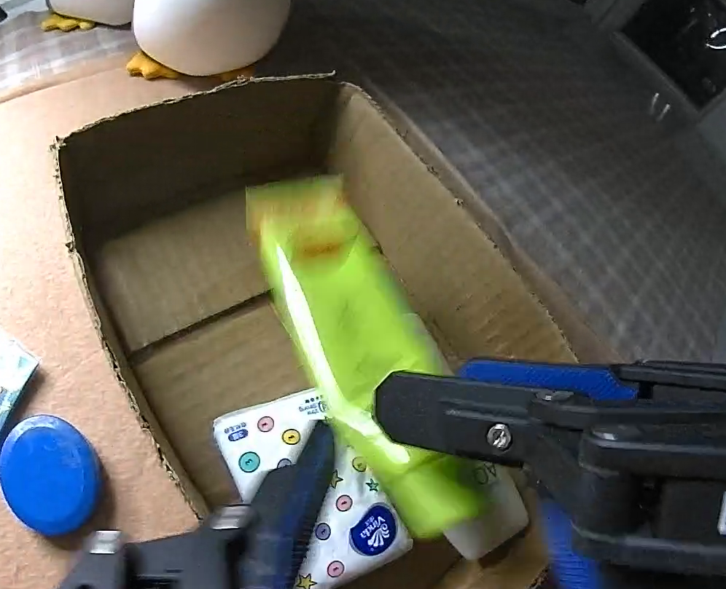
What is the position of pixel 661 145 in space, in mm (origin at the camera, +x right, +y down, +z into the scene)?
(525, -280, 644)

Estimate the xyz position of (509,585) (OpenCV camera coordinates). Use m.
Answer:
(0.053, 0.115, 0.142)

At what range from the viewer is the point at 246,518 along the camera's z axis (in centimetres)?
8.0

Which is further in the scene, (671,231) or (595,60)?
(595,60)

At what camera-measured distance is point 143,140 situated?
195 mm

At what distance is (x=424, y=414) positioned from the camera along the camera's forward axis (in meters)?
0.103

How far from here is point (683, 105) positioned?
3.139 feet

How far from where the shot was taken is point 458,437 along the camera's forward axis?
0.094m

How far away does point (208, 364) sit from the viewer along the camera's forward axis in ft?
0.657

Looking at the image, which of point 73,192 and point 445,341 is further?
point 445,341

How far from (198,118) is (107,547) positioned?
20.0cm

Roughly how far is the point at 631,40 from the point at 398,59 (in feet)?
3.597

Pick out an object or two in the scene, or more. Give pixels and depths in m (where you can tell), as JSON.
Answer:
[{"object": "dotted tissue pack", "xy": [275, 434], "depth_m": 0.158}, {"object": "lime-green tube", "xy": [358, 326]}, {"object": "blue round lid", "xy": [49, 476]}, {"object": "open cardboard box", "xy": [81, 194], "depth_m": 0.189}]

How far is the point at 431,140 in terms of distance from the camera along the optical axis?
14.17 inches

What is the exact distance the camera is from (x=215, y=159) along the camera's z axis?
0.238m

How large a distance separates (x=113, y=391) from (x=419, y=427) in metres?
0.153

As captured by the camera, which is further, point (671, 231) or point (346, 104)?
point (671, 231)

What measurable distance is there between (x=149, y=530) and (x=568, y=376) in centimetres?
17.7
